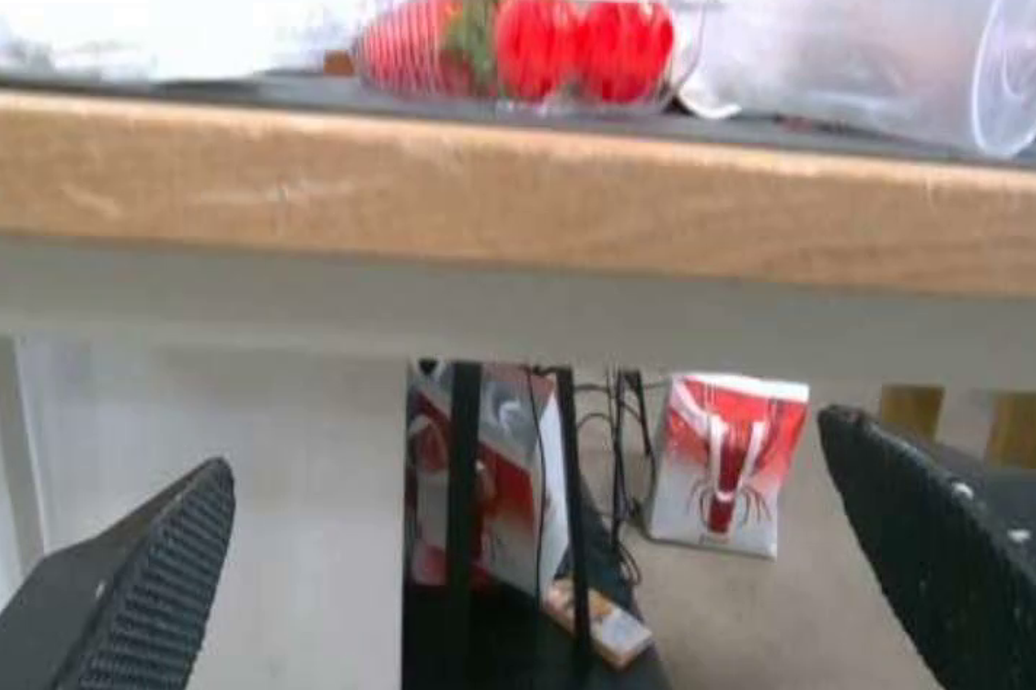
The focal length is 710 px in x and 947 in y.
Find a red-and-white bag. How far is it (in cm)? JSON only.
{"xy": [732, 428], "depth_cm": 149.7}
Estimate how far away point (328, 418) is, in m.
0.849
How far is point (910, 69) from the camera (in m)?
0.214
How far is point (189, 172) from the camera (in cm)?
14.6
